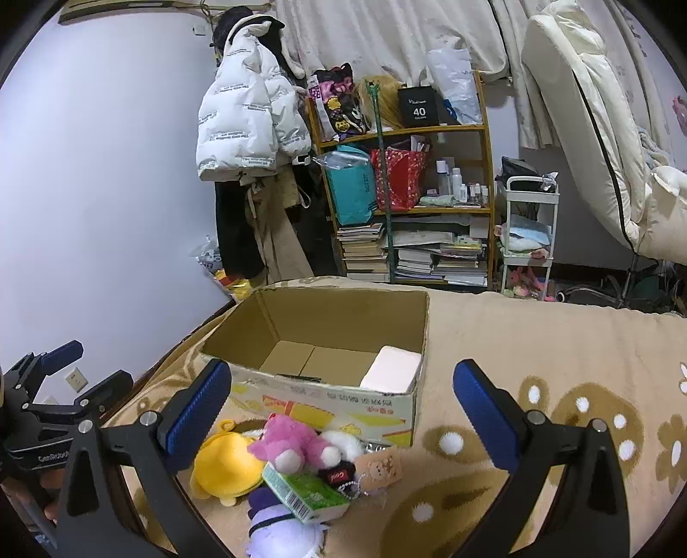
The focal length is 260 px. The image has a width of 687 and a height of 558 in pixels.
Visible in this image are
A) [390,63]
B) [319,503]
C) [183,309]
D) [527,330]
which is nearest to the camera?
[319,503]

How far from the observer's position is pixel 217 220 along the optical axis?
41.55 inches

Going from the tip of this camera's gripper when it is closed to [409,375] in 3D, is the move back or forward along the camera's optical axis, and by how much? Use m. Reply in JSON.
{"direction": "forward", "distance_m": 0.136}

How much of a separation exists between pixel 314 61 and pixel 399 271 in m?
1.12

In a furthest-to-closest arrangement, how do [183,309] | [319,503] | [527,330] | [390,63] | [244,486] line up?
[183,309] > [390,63] > [527,330] > [244,486] > [319,503]

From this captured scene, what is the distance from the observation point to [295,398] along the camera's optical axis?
0.24 metres

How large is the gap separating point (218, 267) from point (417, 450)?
115.5 centimetres

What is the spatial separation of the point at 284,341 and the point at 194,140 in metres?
1.21

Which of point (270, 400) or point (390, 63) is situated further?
point (390, 63)

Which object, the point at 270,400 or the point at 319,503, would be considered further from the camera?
the point at 270,400

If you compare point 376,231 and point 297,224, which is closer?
point 376,231

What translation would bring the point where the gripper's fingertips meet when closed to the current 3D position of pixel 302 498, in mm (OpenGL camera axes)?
(-34, -143, -38)

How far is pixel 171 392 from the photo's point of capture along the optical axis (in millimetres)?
380

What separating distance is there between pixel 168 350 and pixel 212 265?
0.49 m

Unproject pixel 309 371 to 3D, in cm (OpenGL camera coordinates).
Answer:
(-4.7, -12.7, -37.0)

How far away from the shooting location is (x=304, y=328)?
15.56 inches

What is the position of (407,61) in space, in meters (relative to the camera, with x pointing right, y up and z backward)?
(0.275, 0.932, -0.787)

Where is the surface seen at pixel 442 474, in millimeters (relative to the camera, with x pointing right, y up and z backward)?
(103, -194, -205)

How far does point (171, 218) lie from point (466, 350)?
1.26 meters

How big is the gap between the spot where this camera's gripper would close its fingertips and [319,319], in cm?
24.8

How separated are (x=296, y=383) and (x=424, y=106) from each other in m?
1.00

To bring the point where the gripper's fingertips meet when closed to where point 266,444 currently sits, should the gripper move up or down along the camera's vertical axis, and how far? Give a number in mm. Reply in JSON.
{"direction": "down", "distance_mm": 108}

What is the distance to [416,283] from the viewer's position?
3.773 feet

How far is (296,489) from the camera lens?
177 millimetres

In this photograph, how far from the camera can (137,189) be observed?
2.815ft

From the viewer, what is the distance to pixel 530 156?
0.86m

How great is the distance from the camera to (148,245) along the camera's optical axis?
0.95 meters
